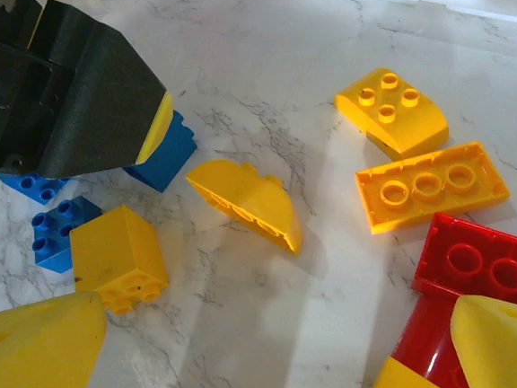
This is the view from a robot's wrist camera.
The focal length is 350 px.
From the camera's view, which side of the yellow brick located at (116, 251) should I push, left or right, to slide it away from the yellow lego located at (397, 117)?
right
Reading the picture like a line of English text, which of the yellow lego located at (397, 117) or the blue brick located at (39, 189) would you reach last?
the yellow lego
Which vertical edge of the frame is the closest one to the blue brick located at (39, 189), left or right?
left
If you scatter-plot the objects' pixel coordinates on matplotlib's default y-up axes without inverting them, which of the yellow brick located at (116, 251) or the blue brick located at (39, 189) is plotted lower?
the blue brick
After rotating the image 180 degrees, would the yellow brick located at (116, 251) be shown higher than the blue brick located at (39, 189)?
yes
